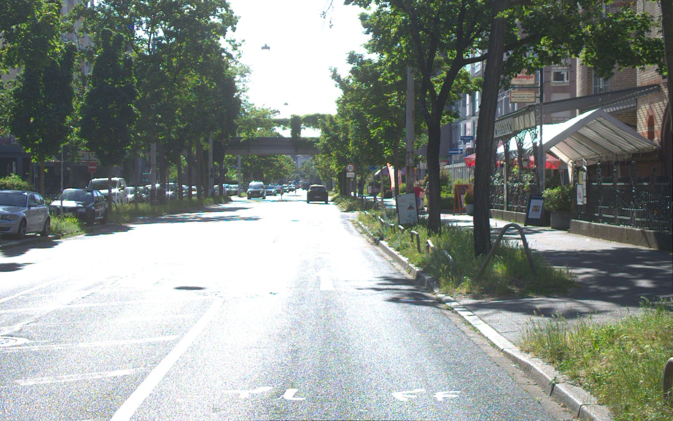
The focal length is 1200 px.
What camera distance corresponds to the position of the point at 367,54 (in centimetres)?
4118

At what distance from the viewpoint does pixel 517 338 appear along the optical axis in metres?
12.3

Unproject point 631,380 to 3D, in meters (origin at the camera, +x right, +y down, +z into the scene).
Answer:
(2.05, 1.20, 8.29)

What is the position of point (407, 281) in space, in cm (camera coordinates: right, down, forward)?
(126, 127, 2058)

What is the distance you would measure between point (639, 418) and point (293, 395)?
2756mm

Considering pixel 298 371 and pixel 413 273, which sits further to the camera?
pixel 413 273

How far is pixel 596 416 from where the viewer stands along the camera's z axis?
7.82 metres

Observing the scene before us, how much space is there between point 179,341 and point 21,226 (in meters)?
23.9

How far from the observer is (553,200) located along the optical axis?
37.1m

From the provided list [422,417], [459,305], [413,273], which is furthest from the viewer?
[413,273]

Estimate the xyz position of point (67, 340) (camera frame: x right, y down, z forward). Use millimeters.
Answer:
(-2646, 1318, 11915)

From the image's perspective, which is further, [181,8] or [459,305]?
[181,8]

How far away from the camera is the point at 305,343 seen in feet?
38.7

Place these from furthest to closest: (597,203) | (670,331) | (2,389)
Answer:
1. (597,203)
2. (670,331)
3. (2,389)

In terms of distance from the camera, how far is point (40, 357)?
10633 mm

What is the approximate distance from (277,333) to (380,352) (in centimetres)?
161

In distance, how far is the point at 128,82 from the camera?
174ft

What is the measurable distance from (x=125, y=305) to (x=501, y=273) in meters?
5.56

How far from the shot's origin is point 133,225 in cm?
5039

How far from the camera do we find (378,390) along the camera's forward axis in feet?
30.3

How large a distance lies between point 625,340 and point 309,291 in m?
8.57

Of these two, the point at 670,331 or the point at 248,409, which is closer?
the point at 248,409

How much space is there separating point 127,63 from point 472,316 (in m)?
41.0
